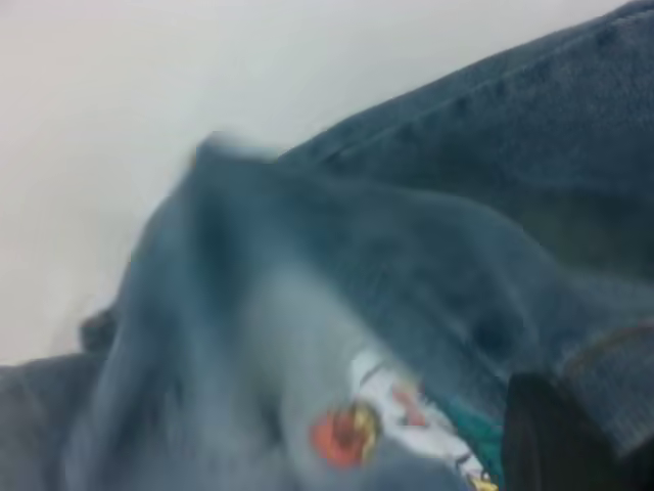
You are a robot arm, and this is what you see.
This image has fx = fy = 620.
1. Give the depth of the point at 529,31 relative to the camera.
About 29.8 centimeters
